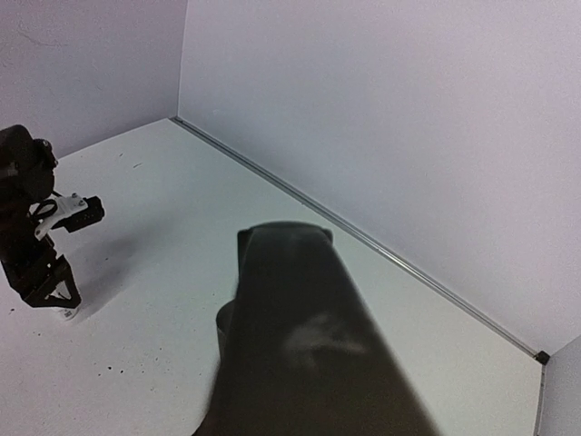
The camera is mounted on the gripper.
Out of the surface at (206, 151) and the surface at (385, 115), closest to the camera is the surface at (385, 115).
The distance separating the surface at (137, 194) and the surface at (511, 315) is roughly 0.792 m.
From where the picture was taken, the surface at (511, 315) is about 0.502 m away.
Relative to the surface at (201, 308), the surface at (142, 160) is further back by 0.224 m.
From the viewpoint of this photo, the surface at (536, 285) is 0.448 m away.
From where the picture was taken, the surface at (137, 194) is about 0.565 m away.
The segment joining the surface at (142, 160) and the surface at (206, 151) has a length of 0.157 m.
